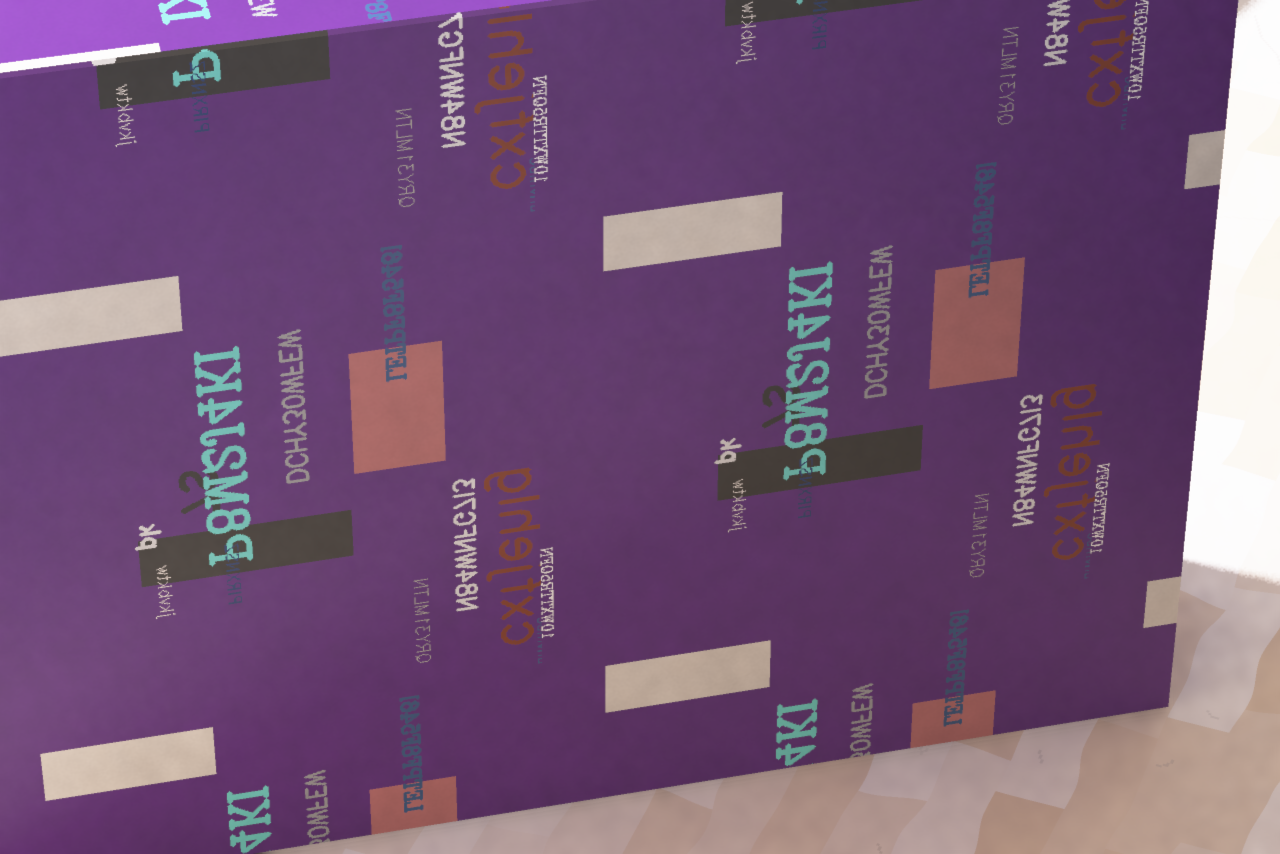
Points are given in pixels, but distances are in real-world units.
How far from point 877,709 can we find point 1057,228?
132 mm

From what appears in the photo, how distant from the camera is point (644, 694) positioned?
1.043 meters

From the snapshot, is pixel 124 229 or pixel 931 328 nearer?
pixel 124 229

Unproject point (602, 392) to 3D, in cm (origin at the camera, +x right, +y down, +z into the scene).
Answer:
(-0.8, -0.7, 98.5)

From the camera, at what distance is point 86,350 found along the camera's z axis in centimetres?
94.8

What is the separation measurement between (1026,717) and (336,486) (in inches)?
7.10

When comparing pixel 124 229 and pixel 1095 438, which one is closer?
pixel 124 229

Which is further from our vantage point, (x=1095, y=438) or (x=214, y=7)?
(x=1095, y=438)

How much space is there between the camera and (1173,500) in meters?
1.042

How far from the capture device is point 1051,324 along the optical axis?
100.1 cm

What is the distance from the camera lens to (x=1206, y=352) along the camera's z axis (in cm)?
118.0

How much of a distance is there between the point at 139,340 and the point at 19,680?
0.091 m

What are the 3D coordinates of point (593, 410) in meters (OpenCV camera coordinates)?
(-0.010, -0.003, 0.988)

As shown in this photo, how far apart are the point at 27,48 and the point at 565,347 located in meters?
0.133

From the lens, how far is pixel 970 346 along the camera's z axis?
3.282 feet

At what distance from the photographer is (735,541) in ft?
3.347

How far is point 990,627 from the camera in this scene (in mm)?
1054

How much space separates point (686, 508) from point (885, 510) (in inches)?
1.75

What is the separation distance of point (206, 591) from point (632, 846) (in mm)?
118

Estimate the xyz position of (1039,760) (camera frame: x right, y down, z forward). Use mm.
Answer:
(89, 74, 1070)

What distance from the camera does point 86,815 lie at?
3.373 feet
